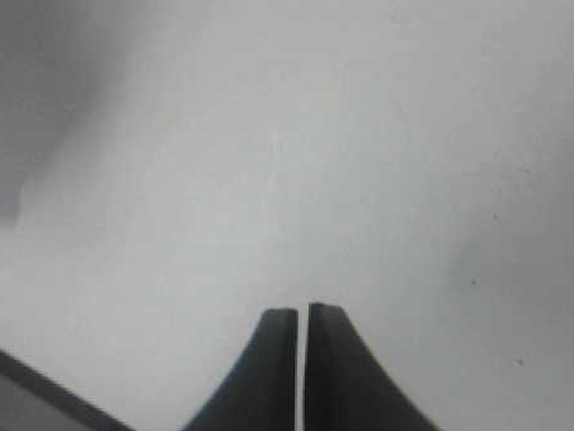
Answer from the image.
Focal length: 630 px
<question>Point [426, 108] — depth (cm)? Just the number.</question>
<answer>23.4</answer>
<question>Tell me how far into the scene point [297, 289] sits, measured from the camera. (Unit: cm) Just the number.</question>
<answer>25.4</answer>
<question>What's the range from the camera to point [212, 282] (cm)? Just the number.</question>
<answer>26.4</answer>
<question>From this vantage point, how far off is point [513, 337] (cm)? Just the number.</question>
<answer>23.3</answer>
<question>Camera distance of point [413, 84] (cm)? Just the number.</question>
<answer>23.4</answer>
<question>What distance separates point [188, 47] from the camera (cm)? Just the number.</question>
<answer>25.7</answer>
